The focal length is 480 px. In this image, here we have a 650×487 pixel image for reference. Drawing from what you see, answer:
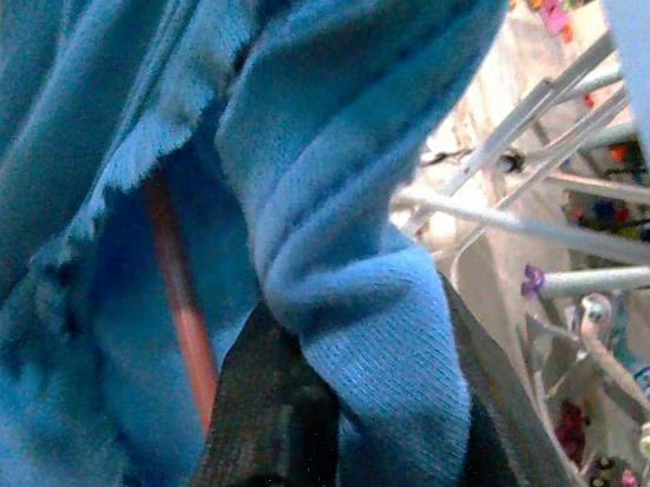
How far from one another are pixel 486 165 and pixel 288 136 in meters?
0.724

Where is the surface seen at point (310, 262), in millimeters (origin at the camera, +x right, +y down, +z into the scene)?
(-2, 2, 60)

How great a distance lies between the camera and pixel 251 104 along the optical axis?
6.4 cm

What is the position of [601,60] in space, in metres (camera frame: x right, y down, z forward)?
(0.354, -0.235, 0.620)

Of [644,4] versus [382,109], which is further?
[644,4]

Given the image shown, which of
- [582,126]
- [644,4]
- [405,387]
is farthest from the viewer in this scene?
[582,126]

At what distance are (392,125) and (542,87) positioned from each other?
0.685 m

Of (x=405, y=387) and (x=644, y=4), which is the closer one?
(x=405, y=387)

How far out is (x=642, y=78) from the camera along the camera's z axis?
346mm

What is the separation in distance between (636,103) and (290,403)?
391mm

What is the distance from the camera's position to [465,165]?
74.5 centimetres

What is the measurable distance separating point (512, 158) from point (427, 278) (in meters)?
0.798

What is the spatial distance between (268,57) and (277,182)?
0.016 meters

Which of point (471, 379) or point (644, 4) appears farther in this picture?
point (644, 4)

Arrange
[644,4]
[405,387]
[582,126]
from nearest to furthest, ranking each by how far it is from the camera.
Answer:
[405,387] < [644,4] < [582,126]

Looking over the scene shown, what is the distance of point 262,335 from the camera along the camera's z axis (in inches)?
2.77

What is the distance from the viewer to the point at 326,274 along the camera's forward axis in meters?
0.060

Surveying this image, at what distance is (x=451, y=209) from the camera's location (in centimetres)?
74.4

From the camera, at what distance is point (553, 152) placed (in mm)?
853

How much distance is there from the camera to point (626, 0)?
1.128 ft

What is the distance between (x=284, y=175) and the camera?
62 millimetres

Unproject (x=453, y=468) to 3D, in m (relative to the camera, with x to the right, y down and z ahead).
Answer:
(0.016, 0.027, 0.059)
